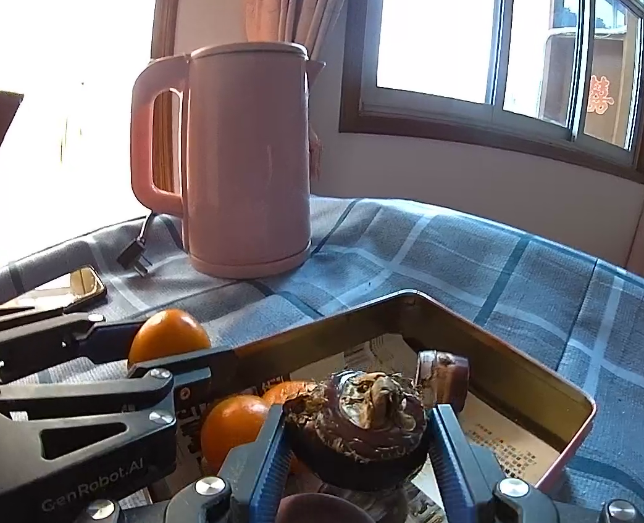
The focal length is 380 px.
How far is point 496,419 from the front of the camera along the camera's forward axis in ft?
0.645

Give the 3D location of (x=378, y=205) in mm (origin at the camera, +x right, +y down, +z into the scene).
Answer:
(64, -66, 435)

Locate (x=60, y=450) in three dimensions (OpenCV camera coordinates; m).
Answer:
(-0.070, 0.045, 0.072)

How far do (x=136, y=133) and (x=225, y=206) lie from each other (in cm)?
12.5

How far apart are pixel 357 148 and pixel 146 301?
0.935 m

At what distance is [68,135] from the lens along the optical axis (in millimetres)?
1203

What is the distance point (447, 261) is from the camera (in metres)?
0.344

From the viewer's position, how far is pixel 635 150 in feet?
5.024

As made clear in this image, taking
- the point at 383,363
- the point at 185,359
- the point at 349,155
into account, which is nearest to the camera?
the point at 185,359

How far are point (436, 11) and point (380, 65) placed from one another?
1.042 ft

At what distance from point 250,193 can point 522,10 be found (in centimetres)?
153.0

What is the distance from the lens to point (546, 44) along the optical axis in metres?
1.234

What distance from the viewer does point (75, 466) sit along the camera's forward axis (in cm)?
6.6

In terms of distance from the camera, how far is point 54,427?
7.3 centimetres

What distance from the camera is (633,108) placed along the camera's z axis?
1.450m

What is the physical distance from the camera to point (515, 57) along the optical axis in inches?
48.42

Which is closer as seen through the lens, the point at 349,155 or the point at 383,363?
the point at 383,363

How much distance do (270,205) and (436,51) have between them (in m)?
1.147

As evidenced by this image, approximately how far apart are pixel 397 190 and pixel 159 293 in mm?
1011

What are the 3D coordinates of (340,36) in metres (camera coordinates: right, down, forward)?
(0.037, -0.662, 0.968)

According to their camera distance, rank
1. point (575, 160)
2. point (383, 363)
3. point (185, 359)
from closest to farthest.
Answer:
point (185, 359) < point (383, 363) < point (575, 160)

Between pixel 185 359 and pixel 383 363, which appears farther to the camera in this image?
pixel 383 363

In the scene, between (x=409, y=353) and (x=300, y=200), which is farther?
(x=300, y=200)
